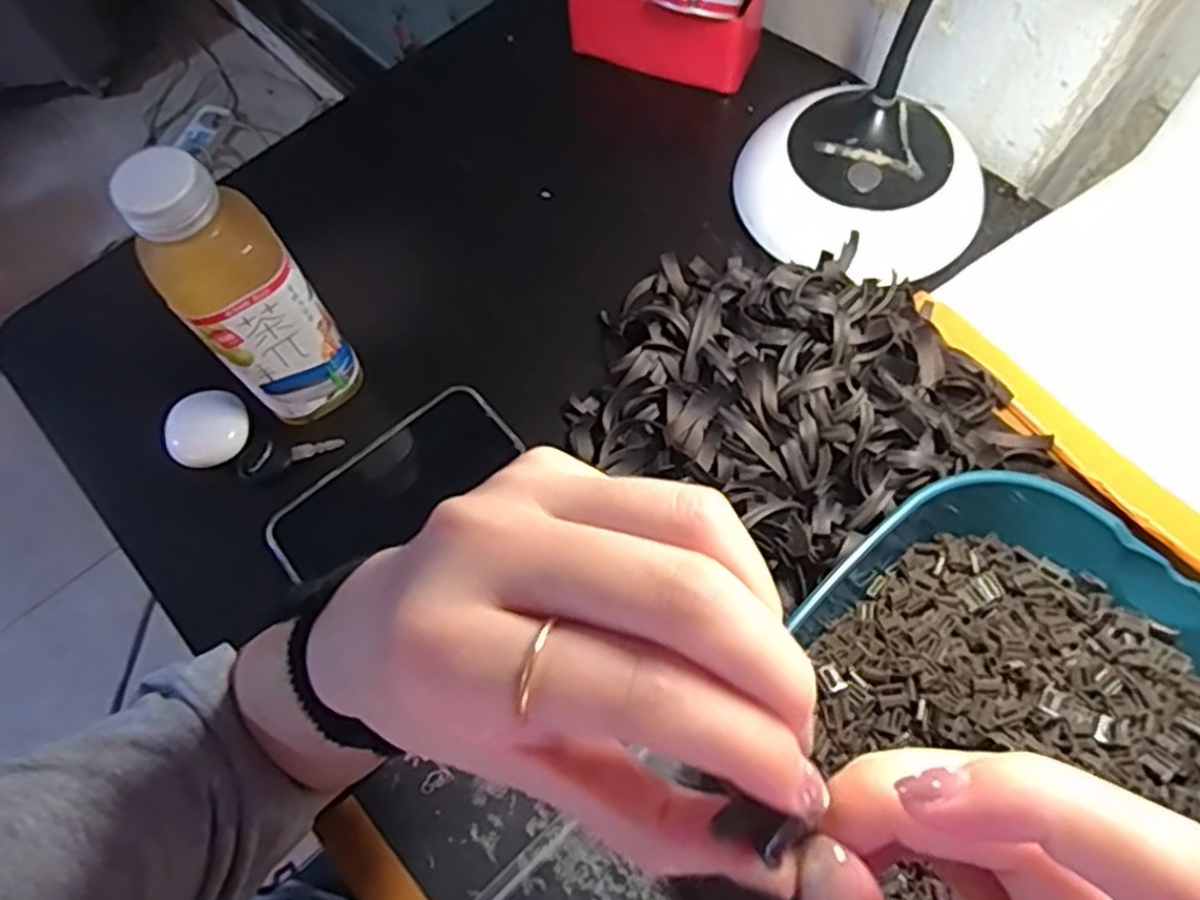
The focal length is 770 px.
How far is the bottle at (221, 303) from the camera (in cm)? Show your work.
Edge pixels: (138, 152), (325, 416)
Physical span ≈ 17.5 cm
Apparent span = √((325 − 138)² + (416 − 152)²) = 324 px
Distance from the camera = focal length × physical span / apparent span = 770 × 17.5 / 324 = 41.6 cm
